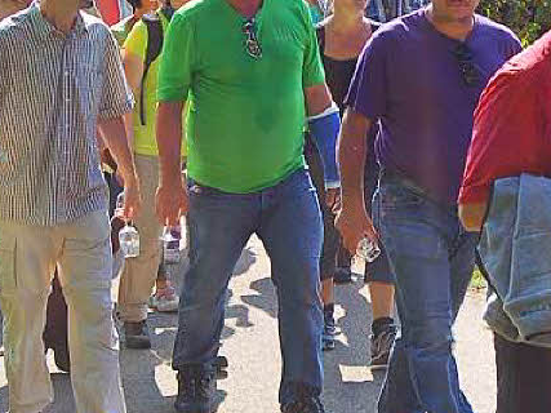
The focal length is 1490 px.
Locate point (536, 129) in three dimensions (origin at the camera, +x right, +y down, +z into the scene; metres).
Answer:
(0.65, -0.19, 3.73)

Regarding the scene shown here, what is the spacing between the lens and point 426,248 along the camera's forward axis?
5551mm

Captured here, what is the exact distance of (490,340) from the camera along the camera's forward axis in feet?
25.3

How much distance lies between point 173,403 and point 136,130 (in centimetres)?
164

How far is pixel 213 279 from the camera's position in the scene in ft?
21.2

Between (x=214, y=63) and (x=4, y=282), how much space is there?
1258 mm

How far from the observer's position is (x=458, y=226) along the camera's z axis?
221 inches

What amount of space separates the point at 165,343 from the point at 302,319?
158 cm

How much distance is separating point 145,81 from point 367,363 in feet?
6.01

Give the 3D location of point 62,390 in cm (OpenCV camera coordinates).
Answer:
(-99, 86, 699)

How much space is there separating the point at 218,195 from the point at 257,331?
182 cm

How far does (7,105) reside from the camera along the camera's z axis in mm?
5936

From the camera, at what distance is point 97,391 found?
19.4 feet

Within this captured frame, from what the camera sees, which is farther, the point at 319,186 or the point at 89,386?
the point at 319,186

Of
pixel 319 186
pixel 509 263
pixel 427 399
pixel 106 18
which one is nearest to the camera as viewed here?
pixel 509 263

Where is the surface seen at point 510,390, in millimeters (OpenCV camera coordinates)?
(604, 472, 3886)

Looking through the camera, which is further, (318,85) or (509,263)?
(318,85)

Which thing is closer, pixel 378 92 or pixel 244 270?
pixel 378 92

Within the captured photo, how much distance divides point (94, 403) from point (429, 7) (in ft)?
6.66

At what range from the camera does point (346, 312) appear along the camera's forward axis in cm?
831

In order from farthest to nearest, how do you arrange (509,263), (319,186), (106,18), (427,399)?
(106,18) → (319,186) → (427,399) → (509,263)

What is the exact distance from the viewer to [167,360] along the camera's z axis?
7.46 metres

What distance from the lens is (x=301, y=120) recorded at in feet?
21.1
